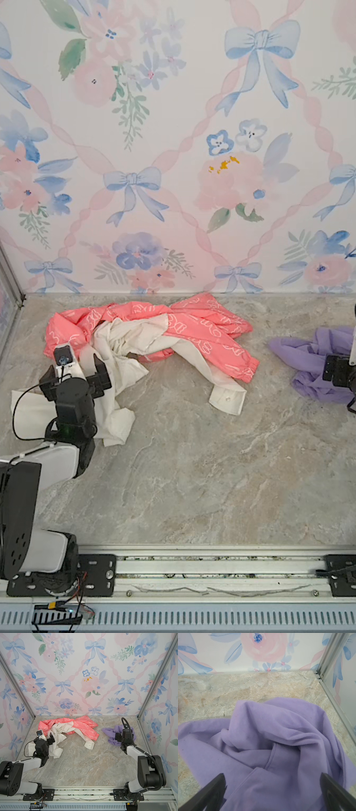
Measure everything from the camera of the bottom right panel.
Tell me how far the end effector's fingertips are from the cloth located at (277, 740). Answer: about 6.5cm
